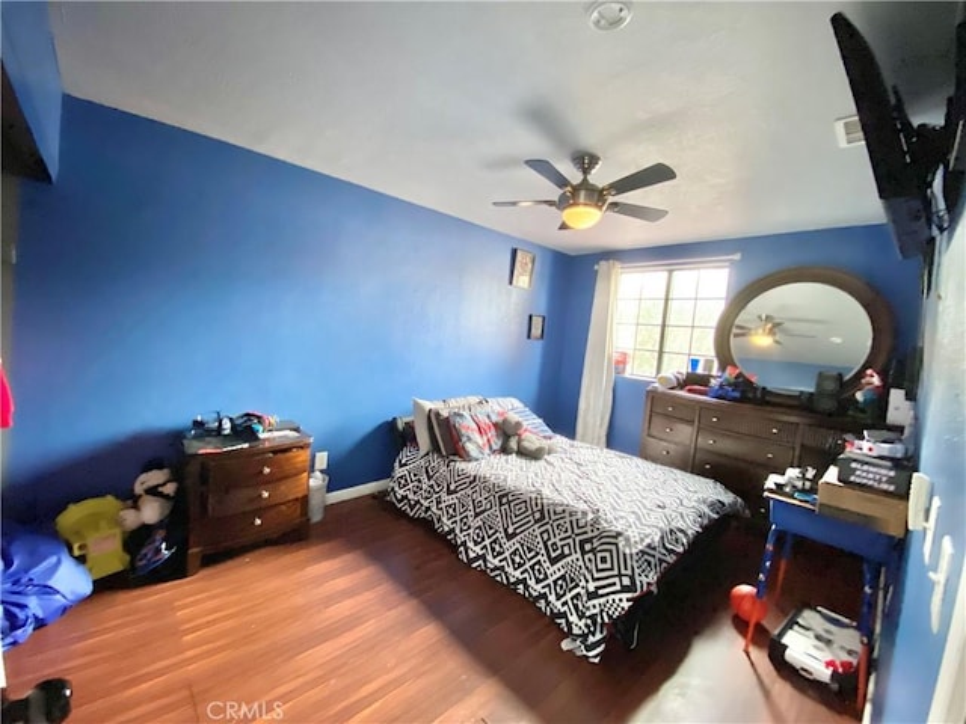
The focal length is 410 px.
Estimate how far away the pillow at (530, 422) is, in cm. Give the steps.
Opposite edges: (513, 407), (550, 438)
True size ~ 41.1 cm
Apparent size = sqrt((550 - 513)**2 + (438 - 407)**2) = 48 px
Depth = focal length * true size / apparent size = 410 * 41.1 / 48 = 351.1 cm
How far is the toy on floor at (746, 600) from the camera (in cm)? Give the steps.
Opposite edges: (748, 584), (748, 623)
True size ~ 19.3 cm
Apparent size = 623 - 584 = 39 px
Depth = focal length * true size / apparent size = 410 * 19.3 / 39 = 202.9 cm
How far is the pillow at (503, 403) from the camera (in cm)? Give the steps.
Opposite edges: (487, 403), (524, 404)
True size ~ 31.2 cm
Apparent size = sqrt((524 - 487)**2 + (404 - 403)**2) = 37 px
Depth = focal length * true size / apparent size = 410 * 31.2 / 37 = 345.7 cm
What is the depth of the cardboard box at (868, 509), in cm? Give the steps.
Opposite edges: (817, 496), (907, 518)
True size ~ 35.5 cm
Apparent size = sqrt((907 - 817)**2 + (518 - 496)**2) = 93 px
Depth = focal length * true size / apparent size = 410 * 35.5 / 93 = 156.5 cm
